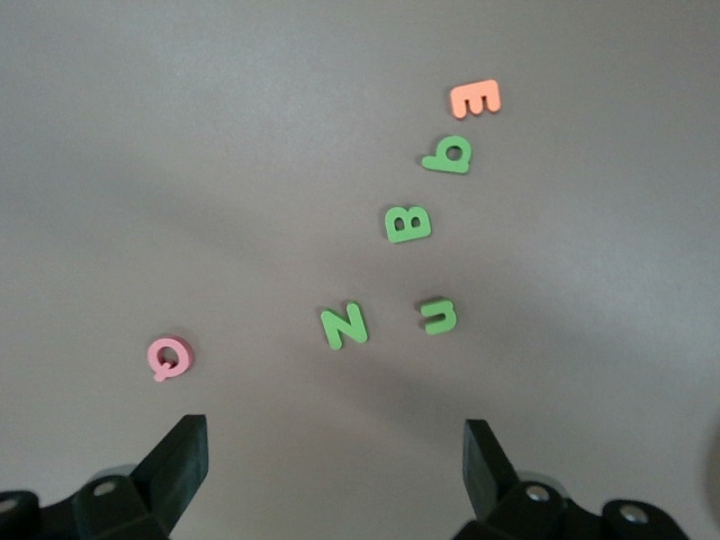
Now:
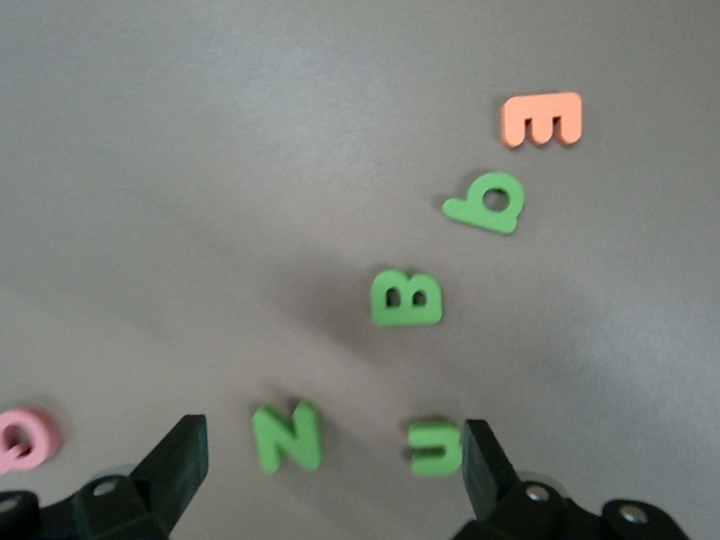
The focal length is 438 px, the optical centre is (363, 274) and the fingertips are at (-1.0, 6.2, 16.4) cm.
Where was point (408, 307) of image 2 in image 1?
[409, 228]
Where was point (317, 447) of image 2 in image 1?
[364, 328]
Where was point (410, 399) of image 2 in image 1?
[418, 288]
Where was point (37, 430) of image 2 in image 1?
[180, 349]
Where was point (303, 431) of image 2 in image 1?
[353, 319]
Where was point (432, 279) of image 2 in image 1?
[422, 208]
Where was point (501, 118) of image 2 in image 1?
[450, 101]
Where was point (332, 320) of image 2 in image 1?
[362, 244]
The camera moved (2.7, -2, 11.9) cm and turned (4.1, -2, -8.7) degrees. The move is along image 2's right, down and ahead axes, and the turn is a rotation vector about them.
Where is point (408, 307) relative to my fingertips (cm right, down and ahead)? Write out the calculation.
Match in image 1: (409, 228)
Lens distortion: small
Without the rotation = (409, 228) rotated by (-4.1, 2, 8.7) degrees = (428, 268)
Disparity in y = 268 - 307 = -39 px
Pixels from centre = 268 - 274 = -6 px
Depth = (focal length × move down - pixels from centre × move ahead) / disparity = (438 × (-2) - (-6) × 11.9) / (-39) = (-876 - (-71.4)) / (-39) = -804.6 / (-39) = 20.6 cm
Right of the camera = (x - centre x) × depth / focal length = (408 - 363) × 20.6 / 438 = 2.1 cm
Down from the camera = (y - centre y) × depth / focal length = (307 - 274) × 20.6 / 438 = 1.6 cm
Offset = (right, down, depth) - fingertips = (2.1, 1.6, 20.6) - (-1.0, 6.2, 16.4) = (3.1, -4.6, 4.2) cm
Between the fingers? no
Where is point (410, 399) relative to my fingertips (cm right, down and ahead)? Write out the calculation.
Match in image 1: (418, 288)
Lens distortion: small
Without the rotation = (418, 288) rotated by (-4.1, 2, 8.7) degrees = (429, 329)
Disparity in y = 329 - 399 = -70 px
Pixels from centre = 329 - 274 = 55 px
Depth = (focal length × move down - pixels from centre × move ahead) / disparity = (438 × (-2) - 55 × 11.9) / (-70) = (-876 - 654.5) / (-70) = -1530.5 / (-70) = 21.9 cm
Right of the camera = (x - centre x) × depth / focal length = (410 - 363) × 21.9 / 438 = 2.4 cm
Down from the camera = (y - centre y) × depth / focal length = (399 - 274) × 21.9 / 438 = 6.2 cm
Offset = (right, down, depth) - fingertips = (2.4, 6.2, 21.9) - (-1.0, 6.2, 16.4) = (3.4, 0.0, 5.5) cm
Between the fingers? no
